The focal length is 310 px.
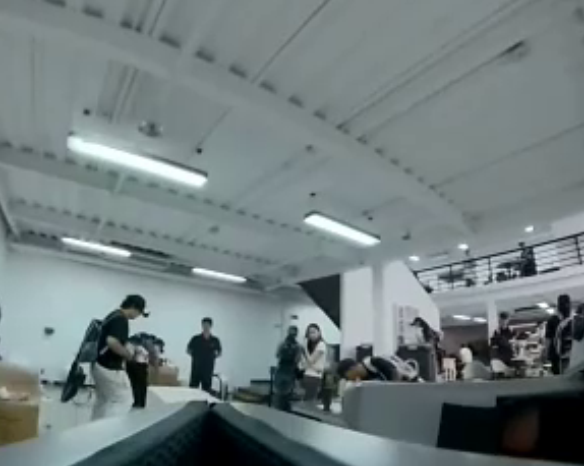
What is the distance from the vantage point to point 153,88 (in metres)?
1.901

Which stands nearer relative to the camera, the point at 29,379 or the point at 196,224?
the point at 29,379

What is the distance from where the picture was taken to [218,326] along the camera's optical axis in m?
5.056

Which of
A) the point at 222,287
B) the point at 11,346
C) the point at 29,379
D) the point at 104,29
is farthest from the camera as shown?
the point at 222,287

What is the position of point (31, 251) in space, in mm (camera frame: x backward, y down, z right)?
(-3625, 243, -3961)

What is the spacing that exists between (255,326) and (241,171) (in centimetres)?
336.7

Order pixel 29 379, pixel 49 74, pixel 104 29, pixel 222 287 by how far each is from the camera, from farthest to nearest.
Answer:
pixel 222 287, pixel 29 379, pixel 49 74, pixel 104 29

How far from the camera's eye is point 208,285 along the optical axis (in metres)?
5.128

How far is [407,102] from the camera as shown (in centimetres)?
220.9

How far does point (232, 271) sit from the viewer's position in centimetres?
500.7

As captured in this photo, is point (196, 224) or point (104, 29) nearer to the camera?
point (104, 29)

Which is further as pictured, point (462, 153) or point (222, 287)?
point (222, 287)

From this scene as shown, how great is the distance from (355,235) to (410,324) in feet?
8.017

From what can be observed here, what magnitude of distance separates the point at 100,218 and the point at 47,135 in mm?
2038

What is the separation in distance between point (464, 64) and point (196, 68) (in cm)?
169.1

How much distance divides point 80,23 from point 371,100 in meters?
1.928

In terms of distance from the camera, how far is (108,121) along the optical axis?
2.140 meters

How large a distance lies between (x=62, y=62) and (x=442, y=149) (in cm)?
308.1

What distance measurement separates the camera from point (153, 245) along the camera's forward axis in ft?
14.366

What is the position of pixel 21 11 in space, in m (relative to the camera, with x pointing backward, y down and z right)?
(-1.017, -1.239, -1.317)

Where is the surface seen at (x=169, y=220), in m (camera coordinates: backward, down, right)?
(-4.083, -0.189, -1.697)

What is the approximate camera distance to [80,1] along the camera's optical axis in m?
1.191

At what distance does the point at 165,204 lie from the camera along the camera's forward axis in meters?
3.255
